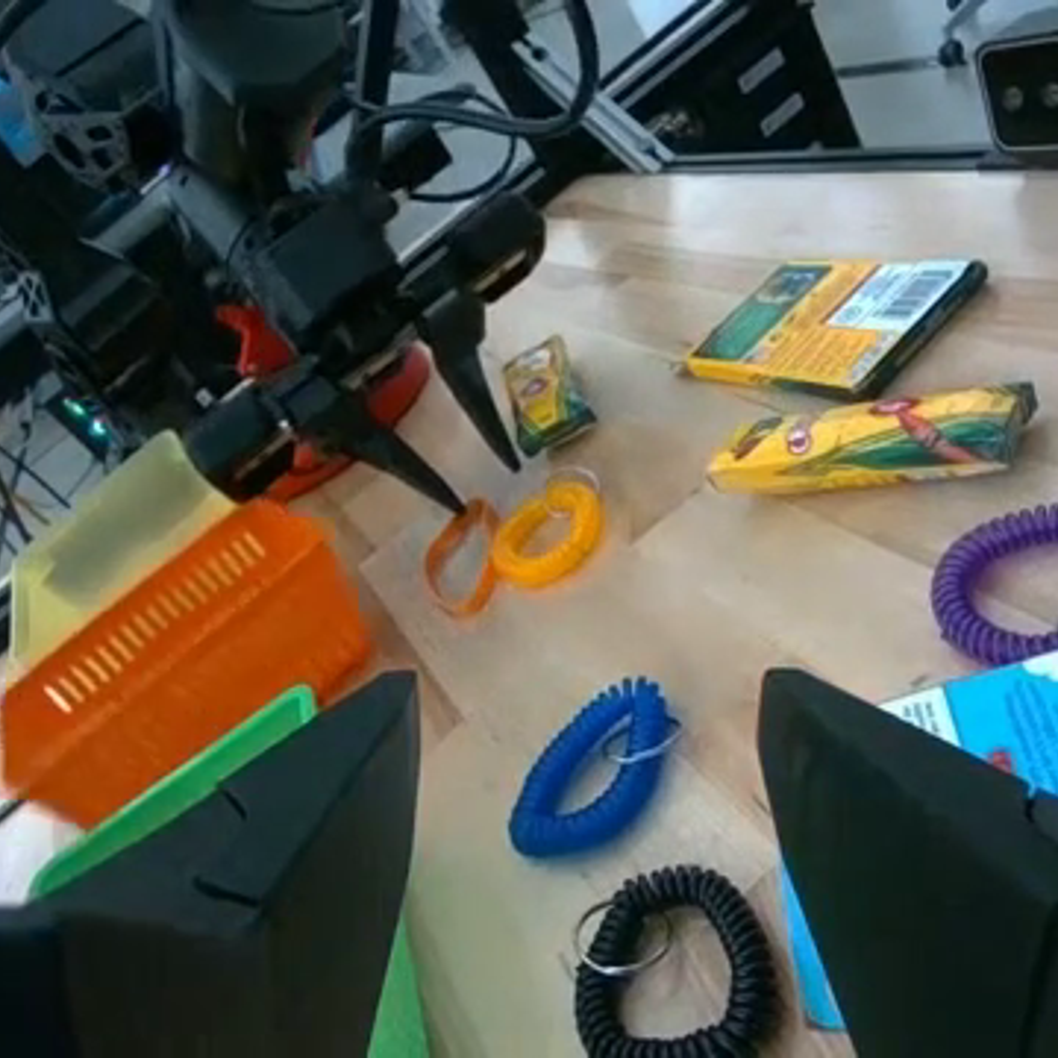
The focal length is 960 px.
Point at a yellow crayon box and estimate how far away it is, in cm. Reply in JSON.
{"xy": [906, 439], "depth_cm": 27.9}
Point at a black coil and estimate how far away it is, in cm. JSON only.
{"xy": [680, 886], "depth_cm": 22.9}
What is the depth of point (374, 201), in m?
0.37
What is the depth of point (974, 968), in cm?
6.7
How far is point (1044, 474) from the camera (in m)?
0.27
